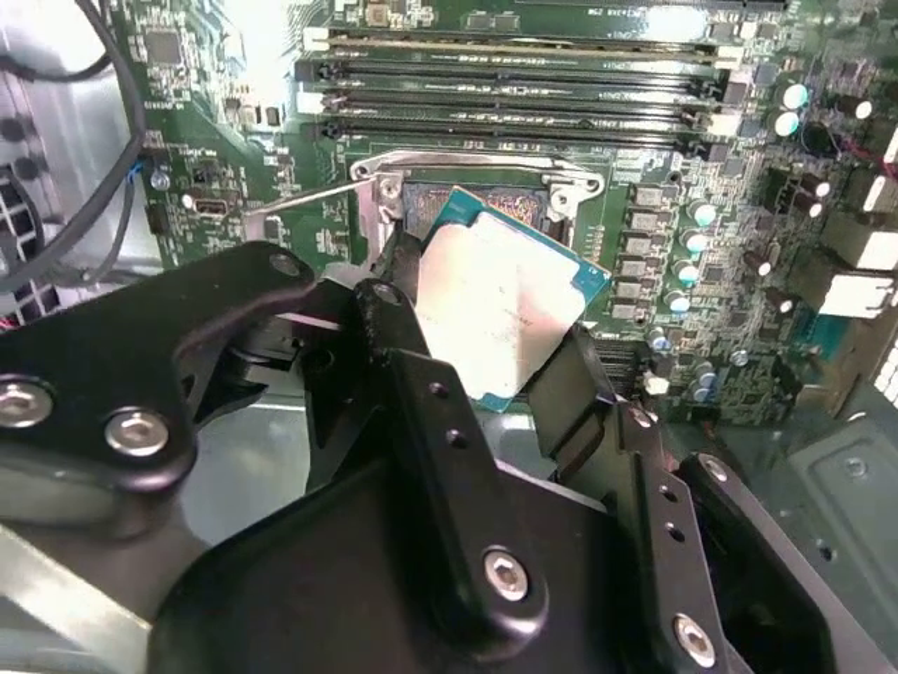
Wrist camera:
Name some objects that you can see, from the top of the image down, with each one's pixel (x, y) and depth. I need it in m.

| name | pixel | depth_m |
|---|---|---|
| black RAM slot | [629, 63] | 0.201 |
| black cable | [100, 66] | 0.218 |
| black RAM slot | [305, 70] | 0.195 |
| black RAM slot | [661, 90] | 0.204 |
| black RAM slot | [632, 121] | 0.211 |
| black RAM slot | [556, 139] | 0.217 |
| green motherboard | [703, 155] | 0.201 |
| black cable | [97, 202] | 0.200 |
| black cable | [115, 277] | 0.282 |
| silver capacitor | [678, 301] | 0.241 |
| silver capacitor | [655, 337] | 0.252 |
| silver capacitor | [705, 372] | 0.262 |
| silver capacitor | [698, 393] | 0.265 |

